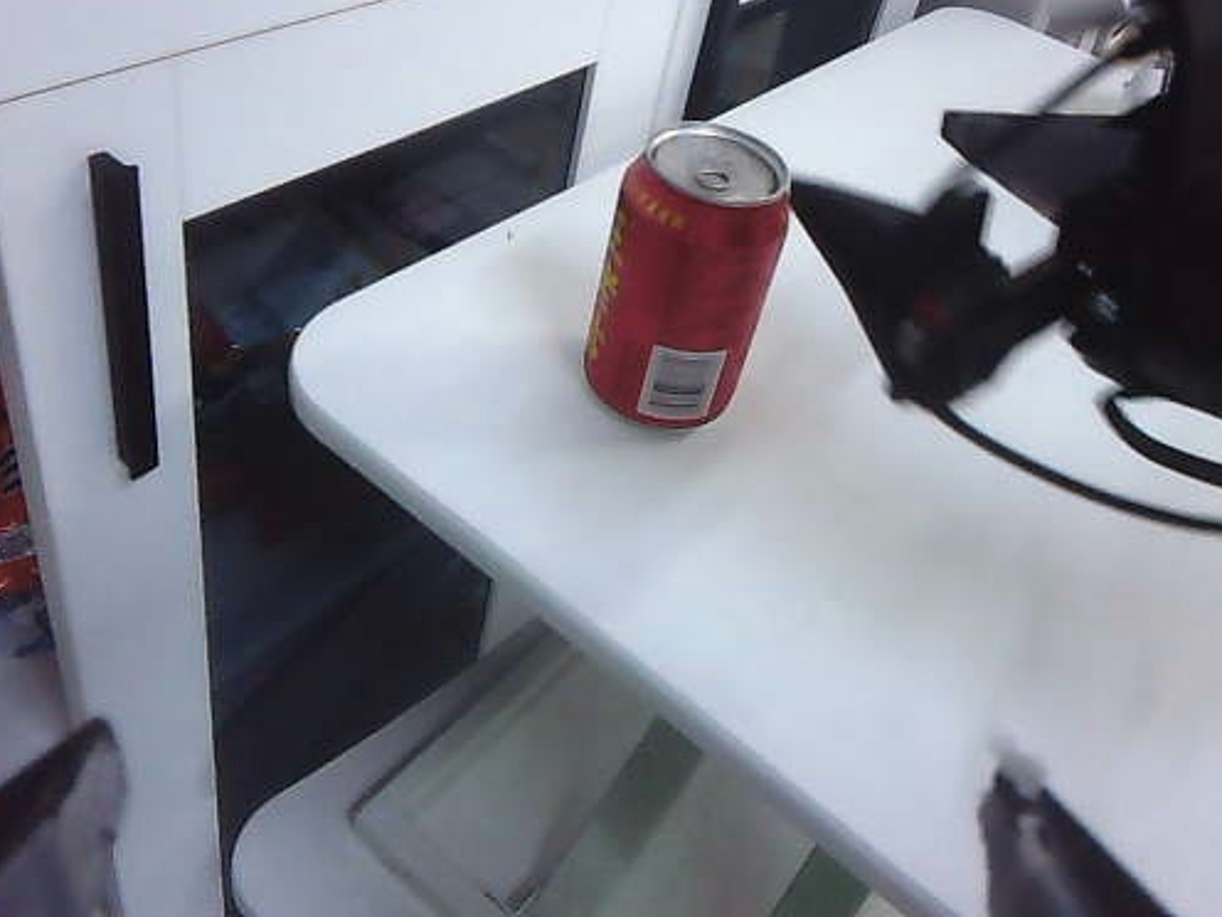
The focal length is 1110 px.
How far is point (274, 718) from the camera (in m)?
0.721
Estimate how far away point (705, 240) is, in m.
0.391
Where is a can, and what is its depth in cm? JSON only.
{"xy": [686, 277], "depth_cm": 40.1}
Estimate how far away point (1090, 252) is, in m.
0.307
